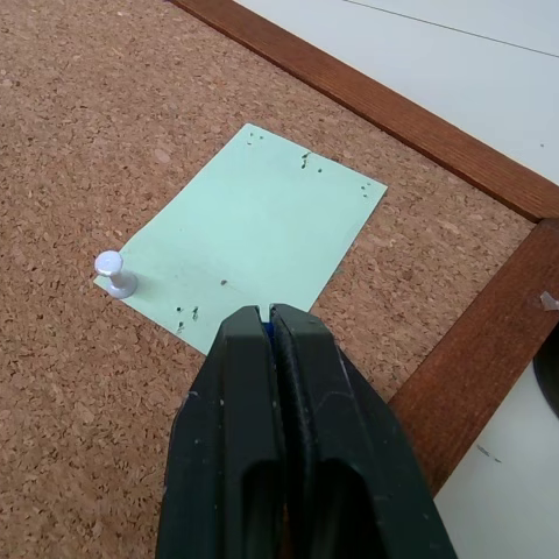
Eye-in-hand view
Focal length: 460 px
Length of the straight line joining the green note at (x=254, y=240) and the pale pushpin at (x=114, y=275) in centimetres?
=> About 4 cm
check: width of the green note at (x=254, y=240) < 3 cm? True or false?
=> False
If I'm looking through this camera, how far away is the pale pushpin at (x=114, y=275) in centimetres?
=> About 11 cm
